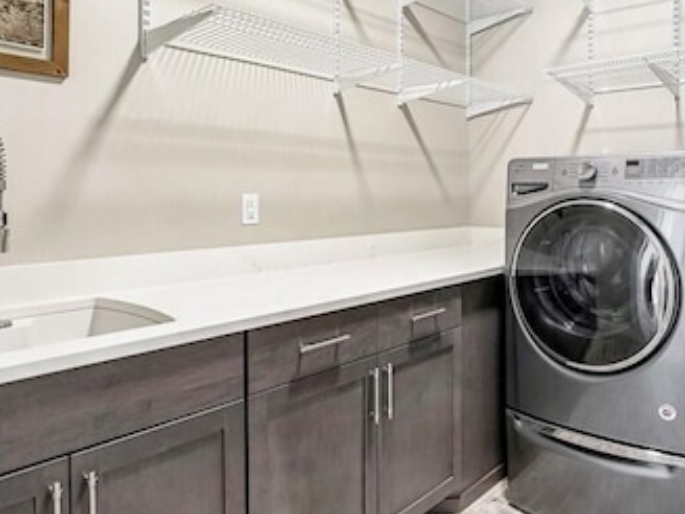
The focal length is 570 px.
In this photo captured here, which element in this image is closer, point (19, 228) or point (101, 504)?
point (101, 504)

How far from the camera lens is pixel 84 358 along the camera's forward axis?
1184mm

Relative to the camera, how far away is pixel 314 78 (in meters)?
2.28

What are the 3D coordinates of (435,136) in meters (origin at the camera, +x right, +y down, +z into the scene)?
(0.48, -0.62, 2.83)

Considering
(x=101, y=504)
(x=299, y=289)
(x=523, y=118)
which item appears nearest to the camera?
(x=101, y=504)

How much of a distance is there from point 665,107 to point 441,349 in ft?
4.79

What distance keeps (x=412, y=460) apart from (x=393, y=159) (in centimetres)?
133

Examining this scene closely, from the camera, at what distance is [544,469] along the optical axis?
78.7 inches

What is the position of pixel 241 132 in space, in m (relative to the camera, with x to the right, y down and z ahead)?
(-0.34, -0.45, 2.07)

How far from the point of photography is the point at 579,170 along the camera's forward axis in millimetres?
1838

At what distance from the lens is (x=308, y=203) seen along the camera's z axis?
7.57 ft

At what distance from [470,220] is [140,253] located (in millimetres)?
1790

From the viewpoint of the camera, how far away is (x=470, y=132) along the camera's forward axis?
3.03 meters

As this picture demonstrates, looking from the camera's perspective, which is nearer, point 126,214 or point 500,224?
point 126,214

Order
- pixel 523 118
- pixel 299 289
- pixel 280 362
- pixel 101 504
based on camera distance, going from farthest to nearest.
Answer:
pixel 523 118 → pixel 299 289 → pixel 280 362 → pixel 101 504

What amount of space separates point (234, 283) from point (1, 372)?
901 millimetres

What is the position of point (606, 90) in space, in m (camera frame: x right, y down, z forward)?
(1.22, -0.77, 2.42)

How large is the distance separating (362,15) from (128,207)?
127cm

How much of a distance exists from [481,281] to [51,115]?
1.42 meters

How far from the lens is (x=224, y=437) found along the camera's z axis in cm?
142

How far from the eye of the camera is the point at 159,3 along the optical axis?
6.04 ft

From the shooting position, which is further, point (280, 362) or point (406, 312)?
point (406, 312)

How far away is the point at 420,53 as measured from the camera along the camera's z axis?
106 inches
